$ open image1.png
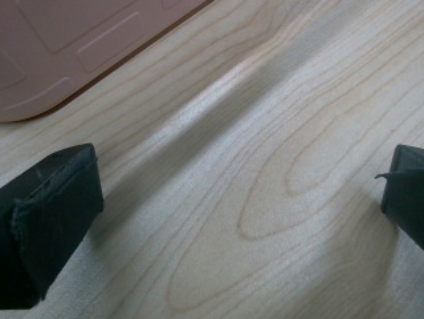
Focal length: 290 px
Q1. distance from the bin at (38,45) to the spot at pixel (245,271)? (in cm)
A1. about 9.2cm

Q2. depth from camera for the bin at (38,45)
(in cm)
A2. about 8.6cm

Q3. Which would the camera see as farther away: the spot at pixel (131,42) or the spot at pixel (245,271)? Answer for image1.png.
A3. the spot at pixel (131,42)

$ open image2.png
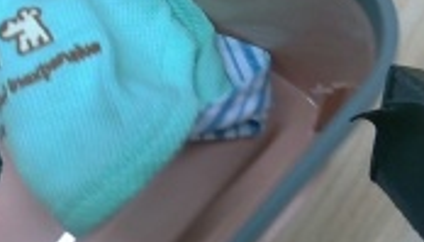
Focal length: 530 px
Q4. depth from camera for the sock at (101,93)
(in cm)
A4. about 20.1cm

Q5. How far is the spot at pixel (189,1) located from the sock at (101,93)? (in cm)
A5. about 6.9cm

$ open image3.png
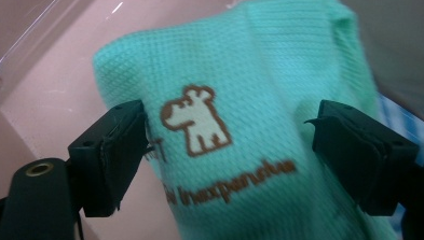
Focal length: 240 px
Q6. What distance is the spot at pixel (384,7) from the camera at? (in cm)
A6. about 12.4cm

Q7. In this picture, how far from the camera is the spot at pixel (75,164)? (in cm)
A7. about 6.7cm

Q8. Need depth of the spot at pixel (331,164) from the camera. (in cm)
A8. about 8.6cm

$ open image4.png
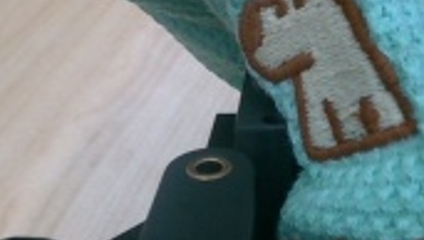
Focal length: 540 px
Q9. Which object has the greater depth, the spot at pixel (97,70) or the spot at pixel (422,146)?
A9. the spot at pixel (97,70)

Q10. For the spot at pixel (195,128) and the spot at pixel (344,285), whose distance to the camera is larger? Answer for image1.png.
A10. the spot at pixel (195,128)

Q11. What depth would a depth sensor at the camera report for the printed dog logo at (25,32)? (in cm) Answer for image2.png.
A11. about 21.6cm

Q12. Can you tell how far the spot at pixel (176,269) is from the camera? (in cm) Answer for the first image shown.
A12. about 8.9cm

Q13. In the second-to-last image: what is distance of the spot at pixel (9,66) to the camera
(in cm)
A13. about 15.7cm

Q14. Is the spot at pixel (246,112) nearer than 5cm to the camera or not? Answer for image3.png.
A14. no

